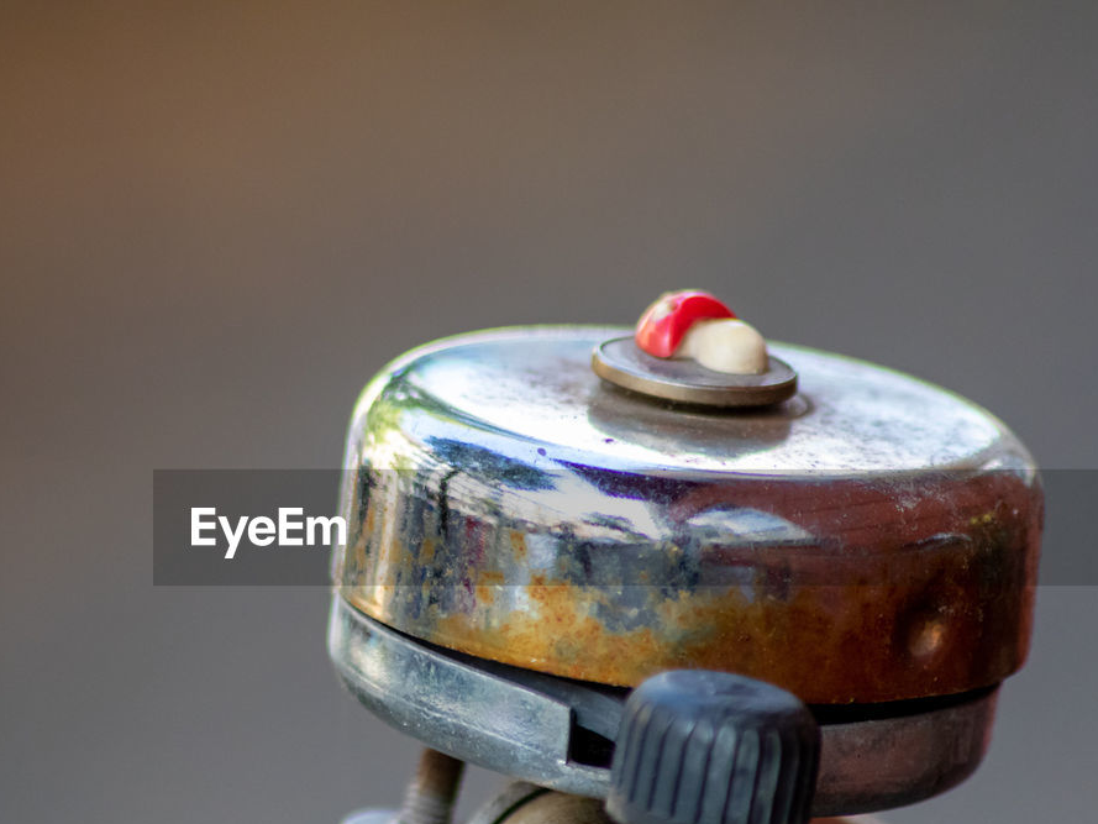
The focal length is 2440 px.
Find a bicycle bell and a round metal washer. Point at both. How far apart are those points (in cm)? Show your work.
Bicycle bell: pixel (684, 570), depth ≈ 20.0 cm
Round metal washer: pixel (691, 378), depth ≈ 22.1 cm
Gap across the image ≈ 1.7 cm
Depth gap = 22.1 − 20.0 = 2.1 cm
Distance = √(gap across the image² + depth gap²) = √(1.7² + 2.1²) = 2.7 cm
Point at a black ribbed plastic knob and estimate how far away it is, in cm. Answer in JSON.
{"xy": [715, 762], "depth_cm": 17.4}
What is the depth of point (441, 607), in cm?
20.9
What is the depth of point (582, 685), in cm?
20.7
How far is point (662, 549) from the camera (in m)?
0.20
